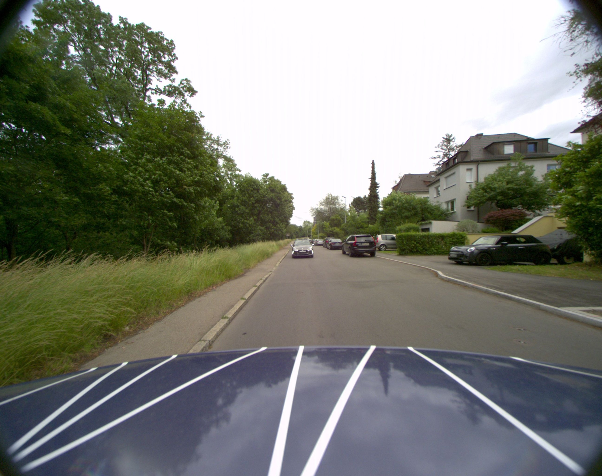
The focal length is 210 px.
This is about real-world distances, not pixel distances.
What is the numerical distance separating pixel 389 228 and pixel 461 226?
22.0 ft

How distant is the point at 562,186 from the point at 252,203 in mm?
26236

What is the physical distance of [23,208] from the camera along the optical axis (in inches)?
296

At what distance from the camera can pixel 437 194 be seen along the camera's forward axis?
29470 millimetres

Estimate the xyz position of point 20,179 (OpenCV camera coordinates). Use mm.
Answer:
(-9375, -2010, 7035)

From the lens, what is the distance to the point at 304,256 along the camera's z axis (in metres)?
16.9

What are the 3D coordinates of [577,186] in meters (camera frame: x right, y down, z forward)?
(8.99, -1.77, 6.91)

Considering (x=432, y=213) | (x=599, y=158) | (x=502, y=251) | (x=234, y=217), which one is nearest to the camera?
(x=599, y=158)

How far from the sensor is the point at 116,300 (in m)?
3.31

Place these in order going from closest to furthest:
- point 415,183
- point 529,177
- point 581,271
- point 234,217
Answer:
point 581,271 < point 529,177 < point 234,217 < point 415,183

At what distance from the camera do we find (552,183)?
760cm

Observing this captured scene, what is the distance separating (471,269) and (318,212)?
46.8m

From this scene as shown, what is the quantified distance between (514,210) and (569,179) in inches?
501

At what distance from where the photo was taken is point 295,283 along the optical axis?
790 cm

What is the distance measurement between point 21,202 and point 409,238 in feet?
63.4

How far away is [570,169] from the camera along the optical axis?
272 inches

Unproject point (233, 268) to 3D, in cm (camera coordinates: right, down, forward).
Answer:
(-266, 109, 821)

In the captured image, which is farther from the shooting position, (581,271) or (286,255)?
(286,255)

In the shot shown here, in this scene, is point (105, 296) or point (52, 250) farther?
point (52, 250)

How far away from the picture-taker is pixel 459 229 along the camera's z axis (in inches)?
718

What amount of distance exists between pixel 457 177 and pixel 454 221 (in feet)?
15.1

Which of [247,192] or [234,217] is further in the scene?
[234,217]

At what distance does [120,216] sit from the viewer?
11448 mm
